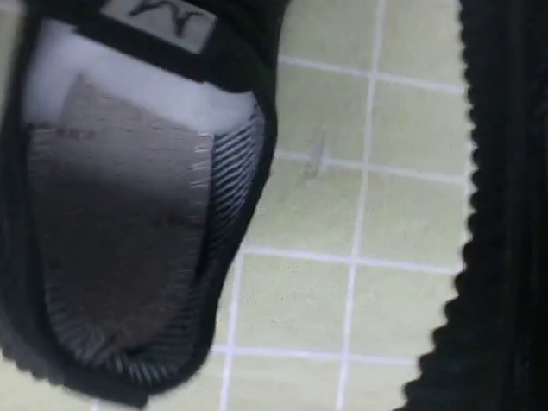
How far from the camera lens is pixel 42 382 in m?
0.300

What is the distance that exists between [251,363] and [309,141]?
0.095m

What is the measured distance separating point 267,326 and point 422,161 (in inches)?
3.88

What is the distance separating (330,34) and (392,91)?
0.036 metres

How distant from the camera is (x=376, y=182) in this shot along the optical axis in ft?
1.100

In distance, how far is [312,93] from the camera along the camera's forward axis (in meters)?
0.331

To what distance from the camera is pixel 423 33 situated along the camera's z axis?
13.51 inches

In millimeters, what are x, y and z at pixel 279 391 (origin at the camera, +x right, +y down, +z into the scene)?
(2, 76, 320)

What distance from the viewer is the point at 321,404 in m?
0.324

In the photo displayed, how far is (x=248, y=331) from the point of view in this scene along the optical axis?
0.319 metres

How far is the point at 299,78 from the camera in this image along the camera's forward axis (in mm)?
330

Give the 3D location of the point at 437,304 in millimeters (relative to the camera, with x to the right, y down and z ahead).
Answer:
(71, 43, 339)

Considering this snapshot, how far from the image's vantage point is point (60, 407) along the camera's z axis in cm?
30.1

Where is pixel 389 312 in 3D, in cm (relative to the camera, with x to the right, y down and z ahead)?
(4.9, 4.6, 33.3)

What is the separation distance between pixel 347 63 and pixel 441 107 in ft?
0.154

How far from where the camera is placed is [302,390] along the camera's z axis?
0.323 meters

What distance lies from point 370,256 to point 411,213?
26 mm

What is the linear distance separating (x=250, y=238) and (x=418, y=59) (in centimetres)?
10.9
